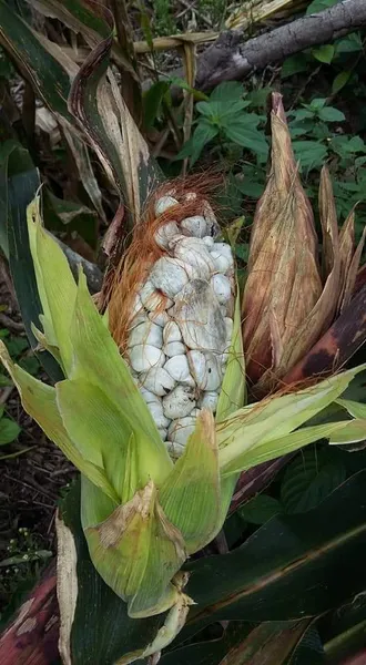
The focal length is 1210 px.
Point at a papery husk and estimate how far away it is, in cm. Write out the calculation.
Position in the image: (280, 259)
Opposite edges: (271, 370), (280, 95)
Apparent span = √((280 - 271)² + (370 - 95)²) = 275 px
True span ≈ 18.9 cm
Distance from the camera = focal length × true span / apparent span = 1210 × 18.9 / 275 = 83.2 cm
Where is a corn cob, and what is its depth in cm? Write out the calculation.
Position in the image: (179, 316)
Opposite edges: (172, 458), (183, 190)
Apparent span = √((183 - 172)² + (458 - 190)²) = 268 px
True span ≈ 17.7 cm
Distance from the camera = focal length × true span / apparent span = 1210 × 17.7 / 268 = 79.9 cm
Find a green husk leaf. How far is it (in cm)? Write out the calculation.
Position in the image: (114, 381)
Opposite edges: (79, 275), (163, 479)
Apparent span = √((163 - 79)² + (479 - 275)²) = 221 px
True span ≈ 13.4 cm
Distance from the camera = focal length × true span / apparent span = 1210 × 13.4 / 221 = 73.4 cm
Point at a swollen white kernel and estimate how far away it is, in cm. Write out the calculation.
Position in the image: (200, 317)
Opposite edges: (189, 283), (211, 349)
Apparent span = √((211 - 189)² + (349 - 283)²) = 70 px
True span ≈ 4.6 cm
Distance from the camera = focal length × true span / apparent span = 1210 × 4.6 / 70 = 79.5 cm
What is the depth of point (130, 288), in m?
0.817
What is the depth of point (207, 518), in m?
0.751
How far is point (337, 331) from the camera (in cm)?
82.8
